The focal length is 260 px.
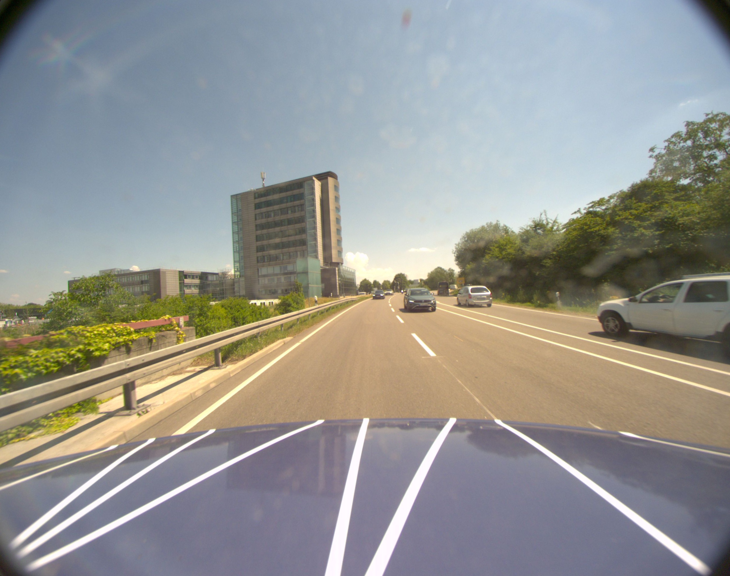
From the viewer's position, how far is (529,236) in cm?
2664

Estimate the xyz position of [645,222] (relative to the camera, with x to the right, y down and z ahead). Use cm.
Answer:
(1550, -379, 1423)

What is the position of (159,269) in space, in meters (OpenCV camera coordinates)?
(-63.49, -6.62, 78.78)

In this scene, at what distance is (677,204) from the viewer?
47.2ft

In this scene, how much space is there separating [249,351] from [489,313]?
13.1 meters

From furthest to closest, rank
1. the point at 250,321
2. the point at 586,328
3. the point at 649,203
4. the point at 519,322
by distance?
the point at 250,321 > the point at 649,203 > the point at 519,322 > the point at 586,328

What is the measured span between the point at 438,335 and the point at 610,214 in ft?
54.7

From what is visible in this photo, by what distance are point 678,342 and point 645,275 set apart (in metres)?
13.6

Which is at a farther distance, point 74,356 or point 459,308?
point 459,308

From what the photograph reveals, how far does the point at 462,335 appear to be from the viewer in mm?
8683

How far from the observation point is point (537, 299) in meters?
20.2

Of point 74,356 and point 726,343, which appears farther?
point 726,343

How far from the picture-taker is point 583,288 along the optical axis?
18.8 metres

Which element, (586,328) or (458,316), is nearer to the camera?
(586,328)

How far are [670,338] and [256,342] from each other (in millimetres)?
10120

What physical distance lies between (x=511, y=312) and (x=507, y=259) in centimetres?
1644

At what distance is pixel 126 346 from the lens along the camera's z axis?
4.42 m

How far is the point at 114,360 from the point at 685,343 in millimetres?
10919

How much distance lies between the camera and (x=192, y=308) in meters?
18.8

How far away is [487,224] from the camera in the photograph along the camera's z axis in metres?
43.7

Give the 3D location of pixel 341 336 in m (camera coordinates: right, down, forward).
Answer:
(-0.91, 1.67, 9.34)

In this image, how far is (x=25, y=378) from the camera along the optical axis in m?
2.96

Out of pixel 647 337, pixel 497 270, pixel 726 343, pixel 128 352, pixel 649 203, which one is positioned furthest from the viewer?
pixel 497 270
